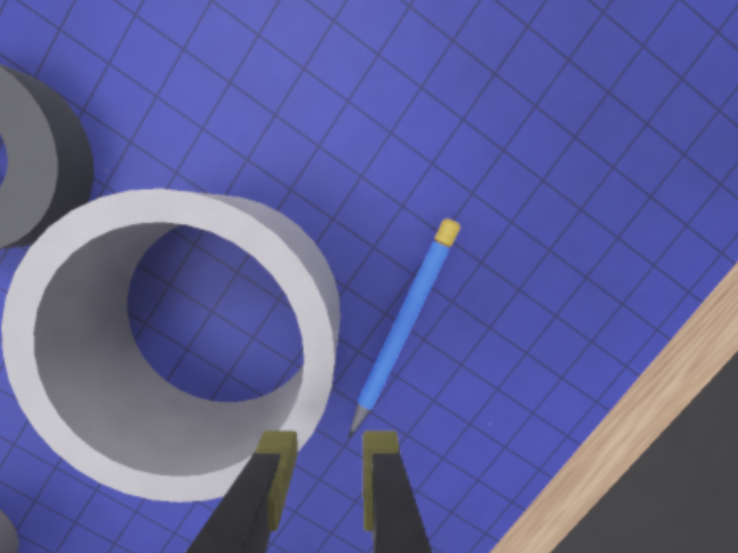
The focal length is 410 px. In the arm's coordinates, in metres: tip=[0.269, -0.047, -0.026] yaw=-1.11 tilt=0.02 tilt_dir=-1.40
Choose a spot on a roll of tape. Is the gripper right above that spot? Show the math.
Roll of tape: at (109, 376)
Going straight down, the gripper lands at: (339, 356)
Error right in the image ≈ -0.080 m
Error up in the image ≈ 0.001 m
Image right, in the arm's axes = (cos(yaw), sin(yaw)) = (cos(-1.11), sin(-1.11)) = (0.445, -0.896)
Image up, in the arm's axes = (-sin(yaw), cos(yaw)) = (0.896, 0.445)
Move = error right * image right + error up * image up = -0.080 * (0.445, -0.896) + 0.001 * (0.896, 0.445) = (-0.035, 0.072) m
Target = tip + move = (0.269, -0.047) + (-0.035, 0.072) = (0.234, 0.025) m
Distance to move = sqrt((-0.035)^2 + 0.072^2) = 0.080 m
Lined up (within 0.02 m)? 0.080 >= 0.02, so no
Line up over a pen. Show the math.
Pen: at (405, 319)
Going straight down, the gripper lands at: (339, 356)
Error right in the image ≈ 0.025 m
Error up in the image ≈ 0.018 m
Image right, in the arm's axes = (cos(yaw), sin(yaw)) = (cos(-1.11), sin(-1.11)) = (0.445, -0.896)
Image up, in the arm's axes = (-sin(yaw), cos(yaw)) = (0.896, 0.445)
Move = error right * image right + error up * image up = 0.025 * (0.445, -0.896) + 0.018 * (0.896, 0.445) = (0.027, -0.014) m
Target = tip + move = (0.269, -0.047) + (0.027, -0.014) = (0.296, -0.061) m
Distance to move = sqrt(0.027^2 + (-0.014)^2) = 0.030 m
Lined up before the move (within 0.02 m)? 0.030 >= 0.02, so no
